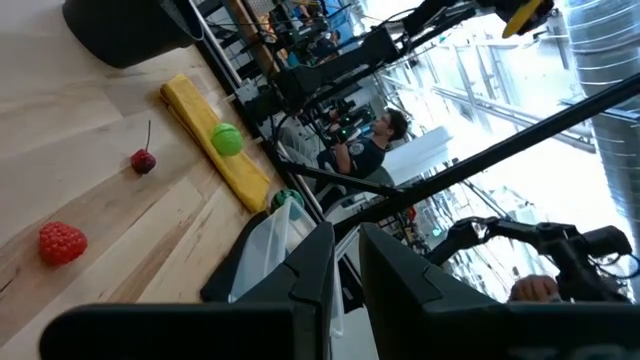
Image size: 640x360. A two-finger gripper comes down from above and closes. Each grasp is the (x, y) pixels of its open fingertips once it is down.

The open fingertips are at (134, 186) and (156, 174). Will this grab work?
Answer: No

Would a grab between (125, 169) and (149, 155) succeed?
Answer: Yes

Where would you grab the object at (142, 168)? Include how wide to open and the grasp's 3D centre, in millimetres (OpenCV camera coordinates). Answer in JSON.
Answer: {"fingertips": [[120, 133], [156, 192]], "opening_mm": 68, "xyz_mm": [-186, -20, 326]}

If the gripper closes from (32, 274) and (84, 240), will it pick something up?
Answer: Yes

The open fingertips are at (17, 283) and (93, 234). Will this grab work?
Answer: Yes

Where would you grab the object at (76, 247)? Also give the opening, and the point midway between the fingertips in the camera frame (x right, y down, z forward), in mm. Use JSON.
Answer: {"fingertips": [[19, 231], [87, 258]], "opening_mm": 44, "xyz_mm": [-175, 42, 211]}

